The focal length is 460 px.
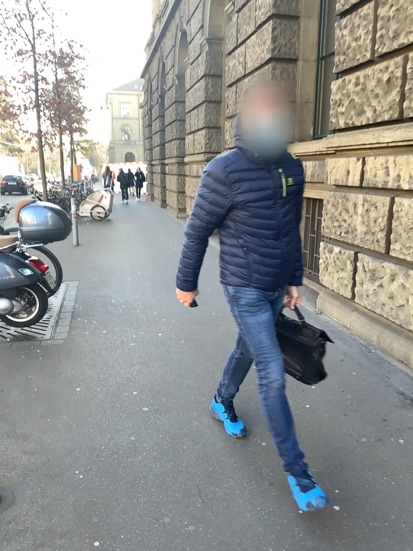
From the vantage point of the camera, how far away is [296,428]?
262cm

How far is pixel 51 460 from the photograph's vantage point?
7.54 ft

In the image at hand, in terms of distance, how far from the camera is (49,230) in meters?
3.95

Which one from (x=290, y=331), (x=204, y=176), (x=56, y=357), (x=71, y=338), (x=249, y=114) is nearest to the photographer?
(x=249, y=114)

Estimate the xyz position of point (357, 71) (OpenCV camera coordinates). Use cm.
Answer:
(127, -167, 383)

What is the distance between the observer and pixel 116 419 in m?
2.68

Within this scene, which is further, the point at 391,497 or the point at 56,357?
the point at 56,357

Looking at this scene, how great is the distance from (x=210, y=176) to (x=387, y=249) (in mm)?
2138

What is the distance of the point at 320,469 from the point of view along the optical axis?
225 centimetres

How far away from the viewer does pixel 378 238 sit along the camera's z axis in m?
3.68

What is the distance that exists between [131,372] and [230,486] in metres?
1.37

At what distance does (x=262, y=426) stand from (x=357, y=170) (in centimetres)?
240

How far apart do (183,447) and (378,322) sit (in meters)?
2.12

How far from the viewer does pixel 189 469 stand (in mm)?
2242

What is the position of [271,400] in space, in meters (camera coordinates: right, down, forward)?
(0.30, 0.61, 2.11)

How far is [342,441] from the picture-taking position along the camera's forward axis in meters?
2.48

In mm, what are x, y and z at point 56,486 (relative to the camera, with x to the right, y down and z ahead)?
(-693, 1004, 2113)

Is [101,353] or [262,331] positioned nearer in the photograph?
[262,331]

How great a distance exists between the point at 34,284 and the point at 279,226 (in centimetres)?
275

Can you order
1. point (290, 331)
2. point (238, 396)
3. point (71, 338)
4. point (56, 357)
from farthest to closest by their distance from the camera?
point (71, 338) → point (56, 357) → point (238, 396) → point (290, 331)

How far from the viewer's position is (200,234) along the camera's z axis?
213cm

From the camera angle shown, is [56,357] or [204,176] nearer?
[204,176]

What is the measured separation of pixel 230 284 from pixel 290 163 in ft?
2.11
